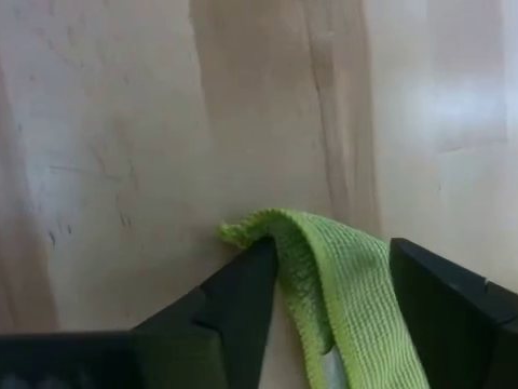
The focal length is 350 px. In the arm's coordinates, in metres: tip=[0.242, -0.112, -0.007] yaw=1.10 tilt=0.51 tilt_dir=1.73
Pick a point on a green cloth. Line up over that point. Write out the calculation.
Green cloth: pixel (336, 285)
Going straight down, the gripper lands at: (341, 255)
Error right in the picture: about -0.004 m
Error up in the picture: about -0.009 m
Picture right, in the arm's axes = (cos(yaw), sin(yaw)) = (cos(1.10), sin(1.10)) = (0.454, 0.891)
Picture up, in the arm's axes = (-sin(yaw), cos(yaw)) = (-0.891, 0.454)
Move = error right * picture right + error up * picture up = -0.004 * (0.454, 0.891) + (-0.009) * (-0.891, 0.454) = (0.006, -0.008) m
New position = tip + move = (0.242, -0.112) + (0.006, -0.008) = (0.248, -0.120) m
Distance to move = sqrt(0.006^2 + (-0.008)^2) = 0.010 m
Lined up already (within 0.02 m)? 0.010 < 0.02, so yes
